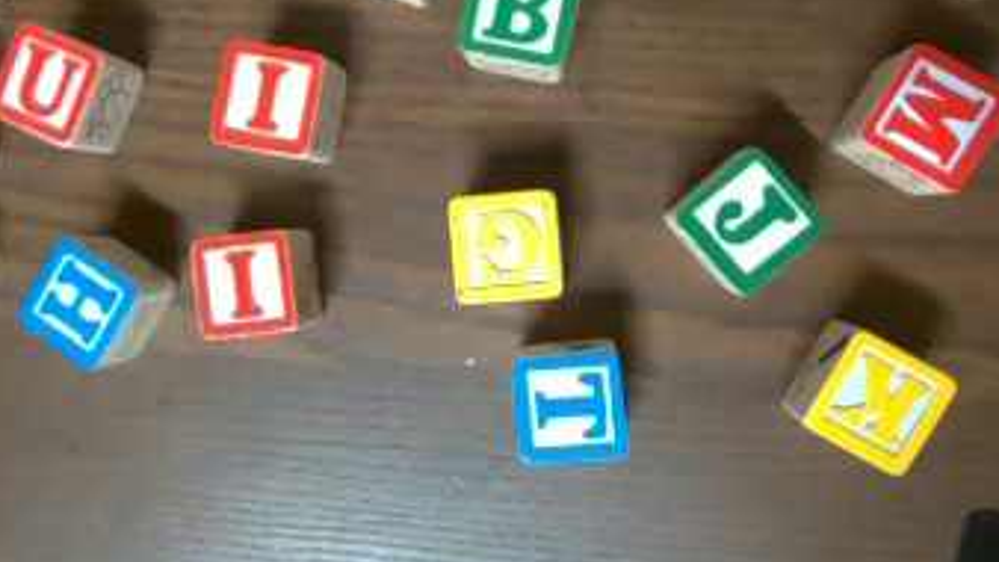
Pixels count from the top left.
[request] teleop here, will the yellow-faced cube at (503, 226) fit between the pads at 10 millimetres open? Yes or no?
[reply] no
